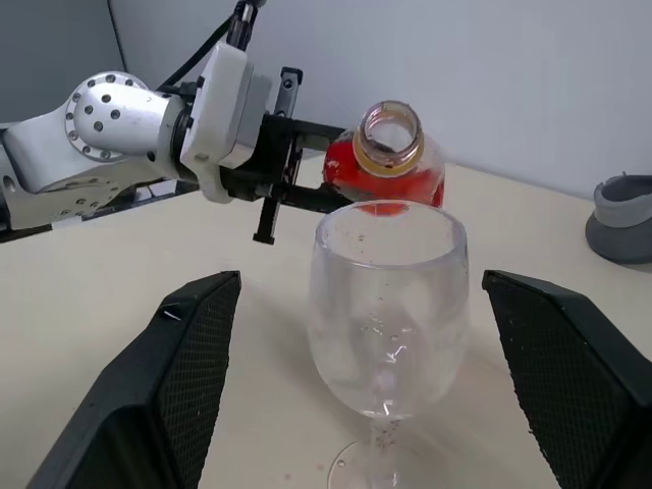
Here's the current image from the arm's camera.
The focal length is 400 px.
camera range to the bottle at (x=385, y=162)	0.191 meters.
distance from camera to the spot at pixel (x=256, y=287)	0.412 meters.
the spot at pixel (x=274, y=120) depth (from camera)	0.226 meters.
